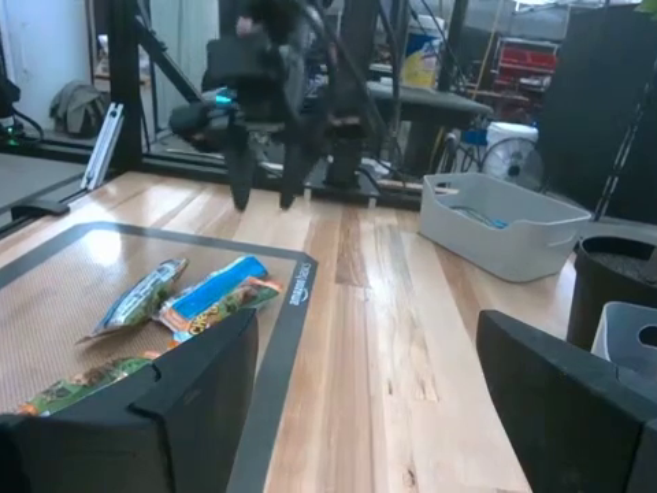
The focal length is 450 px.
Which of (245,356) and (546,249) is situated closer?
(245,356)

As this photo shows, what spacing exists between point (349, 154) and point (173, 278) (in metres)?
0.42

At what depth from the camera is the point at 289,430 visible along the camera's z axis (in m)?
0.29

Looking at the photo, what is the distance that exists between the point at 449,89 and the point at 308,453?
1.08 m

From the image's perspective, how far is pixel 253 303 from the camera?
409 mm

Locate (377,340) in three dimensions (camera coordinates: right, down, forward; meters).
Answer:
(0.044, 0.085, 0.401)

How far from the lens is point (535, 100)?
3.66 m

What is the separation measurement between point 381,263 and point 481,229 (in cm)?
13.4

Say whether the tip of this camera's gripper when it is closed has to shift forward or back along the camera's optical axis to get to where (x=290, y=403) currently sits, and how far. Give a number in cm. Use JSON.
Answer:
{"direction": "forward", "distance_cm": 20.7}

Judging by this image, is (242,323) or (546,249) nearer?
(242,323)

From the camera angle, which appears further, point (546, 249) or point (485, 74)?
point (485, 74)

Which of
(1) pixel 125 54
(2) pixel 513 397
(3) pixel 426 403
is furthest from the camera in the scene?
(1) pixel 125 54

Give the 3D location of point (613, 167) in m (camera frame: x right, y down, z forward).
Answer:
(2.239, -0.617, 3.475)

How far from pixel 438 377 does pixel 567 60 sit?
12.932 ft

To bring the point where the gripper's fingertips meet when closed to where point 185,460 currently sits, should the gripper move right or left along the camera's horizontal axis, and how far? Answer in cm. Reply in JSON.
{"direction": "left", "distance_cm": 3.1}

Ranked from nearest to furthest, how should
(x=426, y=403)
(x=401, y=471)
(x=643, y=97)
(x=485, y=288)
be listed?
(x=401, y=471) < (x=426, y=403) < (x=485, y=288) < (x=643, y=97)

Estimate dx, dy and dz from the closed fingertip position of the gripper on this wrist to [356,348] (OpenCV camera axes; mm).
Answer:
(14, 70, 277)

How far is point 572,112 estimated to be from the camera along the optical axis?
11.660 ft

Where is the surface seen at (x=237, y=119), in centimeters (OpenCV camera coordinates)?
(-8.3, -11.5, 40.3)

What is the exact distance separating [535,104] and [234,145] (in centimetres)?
388.9

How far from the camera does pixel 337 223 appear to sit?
652mm

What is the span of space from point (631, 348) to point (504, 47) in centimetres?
377.9

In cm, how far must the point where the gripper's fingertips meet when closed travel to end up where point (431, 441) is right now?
23.2

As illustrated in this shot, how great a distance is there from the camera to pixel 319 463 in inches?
10.77

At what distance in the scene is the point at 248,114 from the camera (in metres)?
0.39

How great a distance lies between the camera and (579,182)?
3.63 m

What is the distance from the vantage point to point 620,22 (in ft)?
10.66
